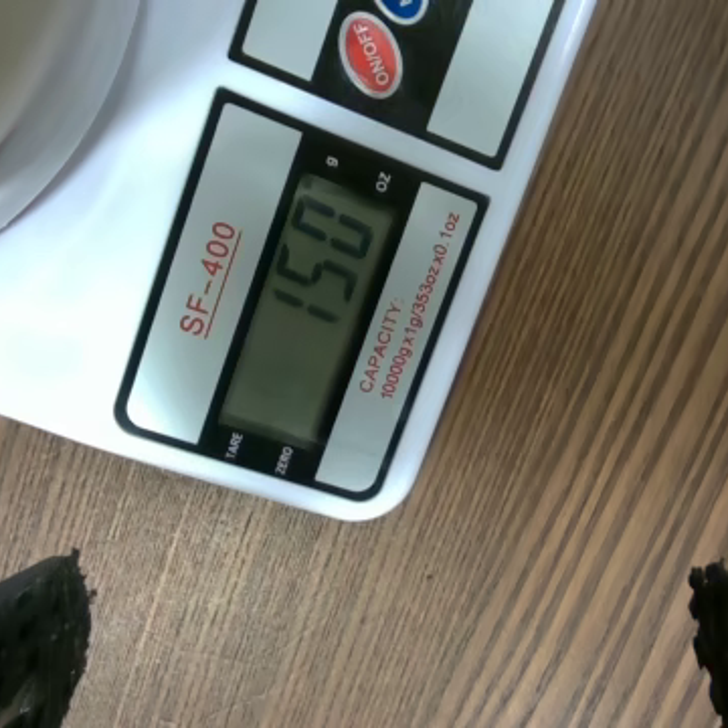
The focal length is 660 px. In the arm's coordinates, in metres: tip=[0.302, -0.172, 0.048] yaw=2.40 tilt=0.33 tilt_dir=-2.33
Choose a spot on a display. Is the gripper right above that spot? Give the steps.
Display: at (316, 304)
Spot straight below the gripper: (403, 498)
Error right in the picture ~ -0.017 m
Error up in the picture ~ 0.041 m
Picture right, in the arm's axes = (cos(yaw), sin(yaw)) = (cos(2.40), sin(2.40)) = (-0.737, 0.675)
Picture up, in the arm's axes = (-sin(yaw), cos(yaw)) = (-0.675, -0.737)
Move = error right * picture right + error up * picture up = -0.017 * (-0.737, 0.675) + 0.041 * (-0.675, -0.737) = (-0.015, -0.042) m
Target = tip + move = (0.302, -0.172) + (-0.015, -0.042) = (0.287, -0.214) m
Length of the move = sqrt((-0.015)**2 + (-0.042)**2) = 0.045 m
Lined up (within 0.02 m)? 0.045 >= 0.02, so no
